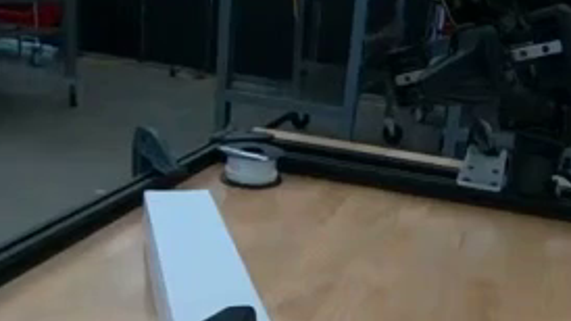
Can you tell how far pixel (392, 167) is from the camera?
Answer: It's roughly 77.2 cm from the lens.
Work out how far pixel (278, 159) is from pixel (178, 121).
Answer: Looks like 273.4 cm.
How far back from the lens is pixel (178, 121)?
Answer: 344.3 cm from the camera.
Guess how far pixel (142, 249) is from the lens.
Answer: It's 55.0 cm away.
